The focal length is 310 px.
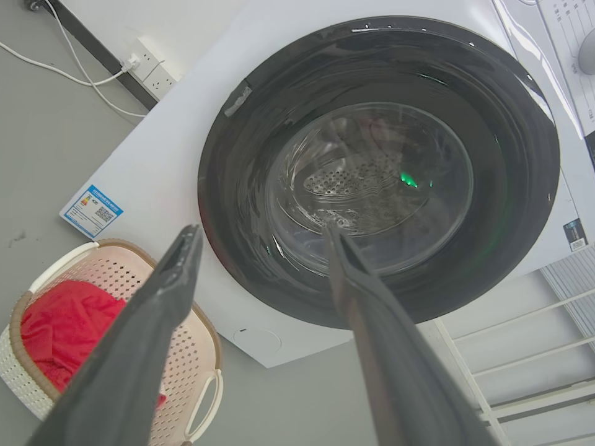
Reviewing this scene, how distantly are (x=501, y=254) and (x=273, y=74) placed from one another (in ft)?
1.379

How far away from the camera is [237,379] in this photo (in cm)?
74.9

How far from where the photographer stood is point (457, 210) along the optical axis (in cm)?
48.6

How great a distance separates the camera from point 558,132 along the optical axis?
39.6 cm

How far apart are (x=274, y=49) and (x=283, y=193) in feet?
0.723

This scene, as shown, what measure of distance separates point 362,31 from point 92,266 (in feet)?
1.791

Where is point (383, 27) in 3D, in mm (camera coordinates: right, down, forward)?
(95, -216, 335)

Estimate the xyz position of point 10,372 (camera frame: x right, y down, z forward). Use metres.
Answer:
(-0.348, 0.184, 0.332)

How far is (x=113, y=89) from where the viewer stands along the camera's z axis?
3.103 ft

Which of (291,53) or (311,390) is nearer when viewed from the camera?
(291,53)

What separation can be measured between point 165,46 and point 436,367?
115.1 cm

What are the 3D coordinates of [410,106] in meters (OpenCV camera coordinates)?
(0.147, -0.154, 0.408)

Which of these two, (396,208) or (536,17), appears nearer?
(536,17)

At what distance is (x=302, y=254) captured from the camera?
0.558m

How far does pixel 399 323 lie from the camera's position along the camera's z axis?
0.221 ft

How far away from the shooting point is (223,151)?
1.376 ft

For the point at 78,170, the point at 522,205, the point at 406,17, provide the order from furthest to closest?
the point at 78,170 > the point at 522,205 > the point at 406,17

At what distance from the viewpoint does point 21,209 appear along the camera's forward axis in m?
0.528

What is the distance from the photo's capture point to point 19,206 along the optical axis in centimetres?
52.7

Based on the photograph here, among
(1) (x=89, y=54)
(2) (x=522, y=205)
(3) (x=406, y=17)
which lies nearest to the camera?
(3) (x=406, y=17)

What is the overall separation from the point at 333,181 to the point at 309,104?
0.153m

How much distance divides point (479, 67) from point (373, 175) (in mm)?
199

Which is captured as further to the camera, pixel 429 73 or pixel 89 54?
pixel 89 54
